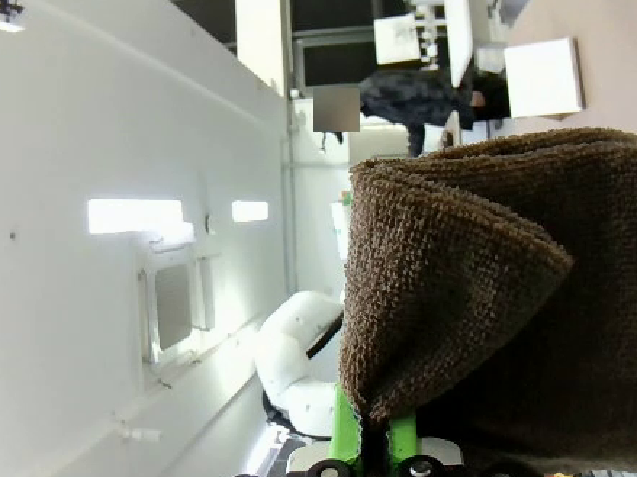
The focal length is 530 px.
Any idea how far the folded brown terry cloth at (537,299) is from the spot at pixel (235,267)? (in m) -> 4.40 metres
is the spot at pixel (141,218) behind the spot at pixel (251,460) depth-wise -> nope
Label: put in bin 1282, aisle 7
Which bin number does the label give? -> Bin 1282
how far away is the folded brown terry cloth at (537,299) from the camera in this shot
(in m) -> 0.11 metres
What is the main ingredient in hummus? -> Chickpeas
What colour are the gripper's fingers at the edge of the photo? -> Bright green
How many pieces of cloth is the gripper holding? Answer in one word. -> One
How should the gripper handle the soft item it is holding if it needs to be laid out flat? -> Lower it gently onto a clear surface and let the folds open before releasing it.
